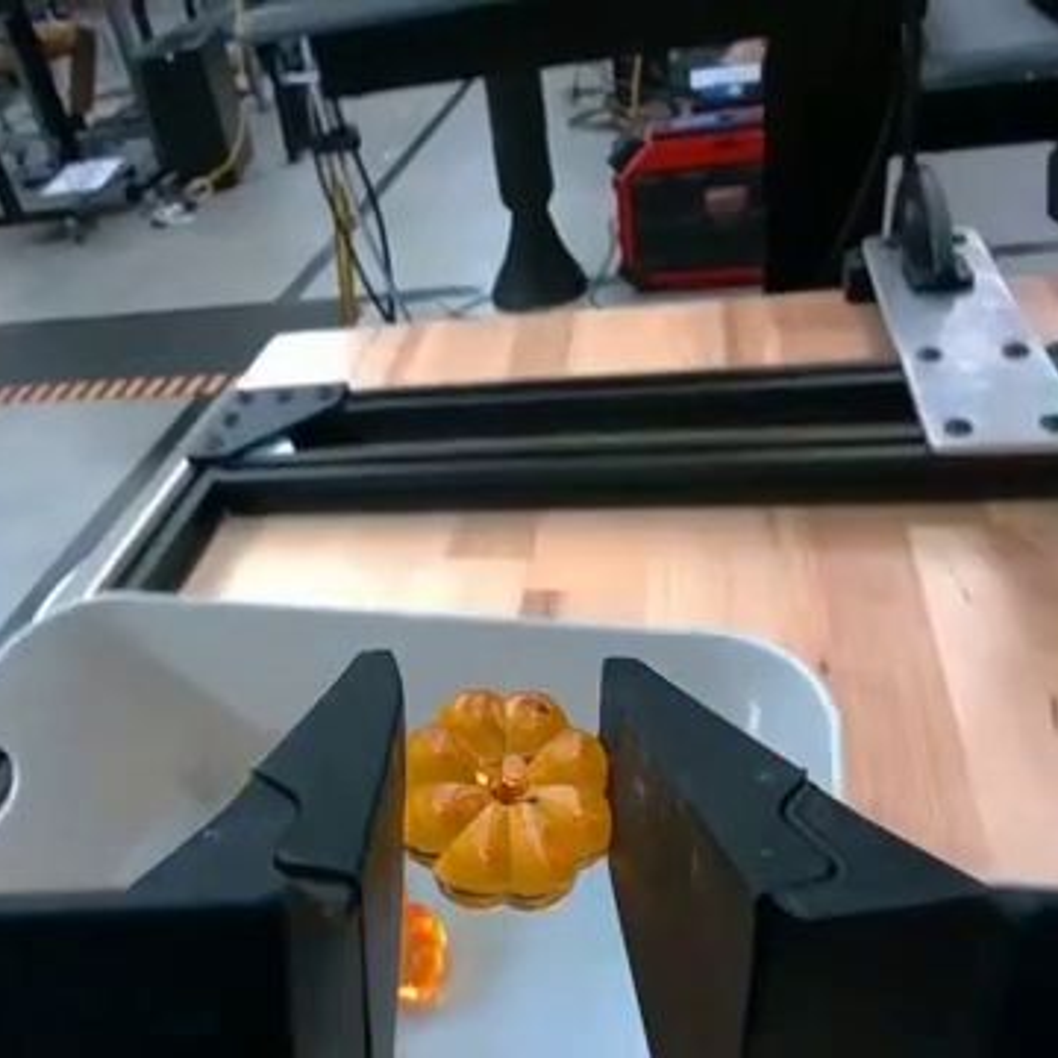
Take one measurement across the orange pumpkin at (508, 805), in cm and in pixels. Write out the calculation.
Actual size: about 2.2 cm
Endpoints: (508, 695), (508, 903)
Size in pixels = 903 - 695 = 208 px
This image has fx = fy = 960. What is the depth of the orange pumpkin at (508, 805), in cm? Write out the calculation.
Depth = focal length * actual size / size in pixels = 960 * 2.2 / 208 = 10.2 cm
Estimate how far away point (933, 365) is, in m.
0.362
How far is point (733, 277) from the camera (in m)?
2.264
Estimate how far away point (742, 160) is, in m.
2.087
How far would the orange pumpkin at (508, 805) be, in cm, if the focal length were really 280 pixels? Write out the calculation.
Depth = focal length * actual size / size in pixels = 280 * 2.2 / 208 = 3.0 cm
